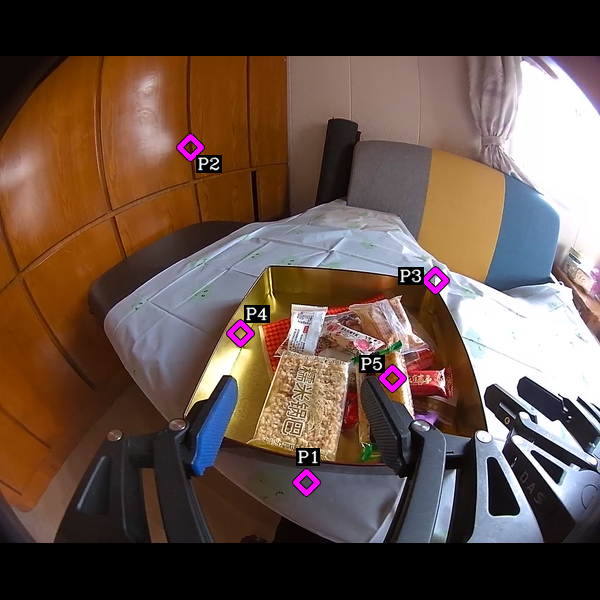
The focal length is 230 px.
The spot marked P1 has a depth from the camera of 17.7 centimetres.
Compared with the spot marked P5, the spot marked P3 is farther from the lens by 19.9 centimetres.
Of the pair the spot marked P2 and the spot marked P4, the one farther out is the spot marked P2.
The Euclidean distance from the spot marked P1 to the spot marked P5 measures 12.8 centimetres.
